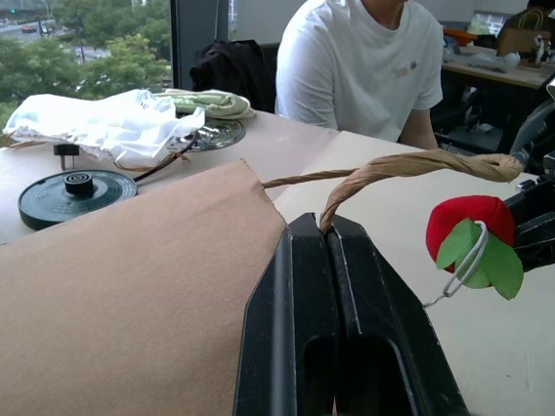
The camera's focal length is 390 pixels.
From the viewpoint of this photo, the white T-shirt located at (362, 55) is 85 centimeters away.
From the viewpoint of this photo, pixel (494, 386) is 27 centimeters away.
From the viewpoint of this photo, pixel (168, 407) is 8 centimeters away.
